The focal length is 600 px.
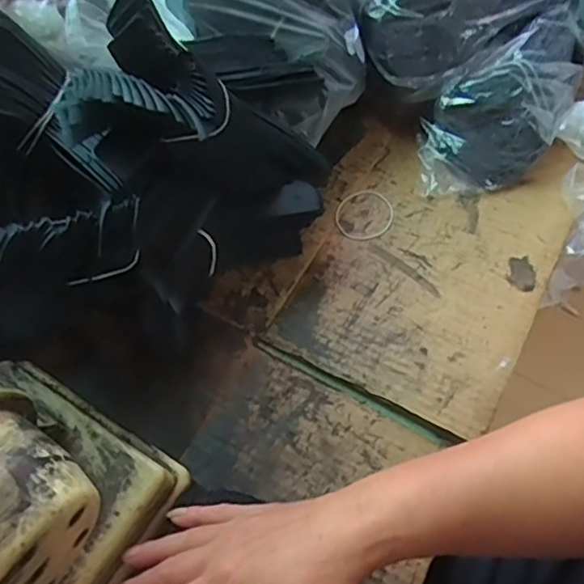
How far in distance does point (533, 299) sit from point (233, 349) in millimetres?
265

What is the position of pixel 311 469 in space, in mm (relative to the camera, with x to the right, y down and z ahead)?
(15, 136, 460)

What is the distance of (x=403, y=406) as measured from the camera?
18.74 inches

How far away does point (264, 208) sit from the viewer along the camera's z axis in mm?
494

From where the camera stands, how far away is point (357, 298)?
20.79 inches

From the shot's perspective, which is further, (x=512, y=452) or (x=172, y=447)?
(x=172, y=447)

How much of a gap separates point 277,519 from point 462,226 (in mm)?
332

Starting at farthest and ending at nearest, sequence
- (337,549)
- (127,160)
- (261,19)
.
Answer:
(261,19) > (127,160) > (337,549)

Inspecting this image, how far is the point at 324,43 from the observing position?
53.1 centimetres

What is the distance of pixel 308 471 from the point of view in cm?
45.9

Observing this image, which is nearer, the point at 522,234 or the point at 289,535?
the point at 289,535

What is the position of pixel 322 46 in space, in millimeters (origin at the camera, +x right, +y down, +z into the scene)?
(27, -217, 530)

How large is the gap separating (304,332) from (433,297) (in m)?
0.119

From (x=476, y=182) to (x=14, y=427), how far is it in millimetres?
462

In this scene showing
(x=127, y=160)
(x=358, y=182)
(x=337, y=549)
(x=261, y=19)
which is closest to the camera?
(x=337, y=549)

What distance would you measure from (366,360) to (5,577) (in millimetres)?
310

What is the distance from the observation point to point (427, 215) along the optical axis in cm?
57.2

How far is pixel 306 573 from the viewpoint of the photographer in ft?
1.051

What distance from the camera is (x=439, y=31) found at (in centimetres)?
54.2

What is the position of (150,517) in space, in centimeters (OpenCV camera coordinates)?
(-9.6, 15.3, 40.6)

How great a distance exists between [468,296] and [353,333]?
0.109m

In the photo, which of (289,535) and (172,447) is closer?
(289,535)

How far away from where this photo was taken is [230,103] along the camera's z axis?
0.478 meters
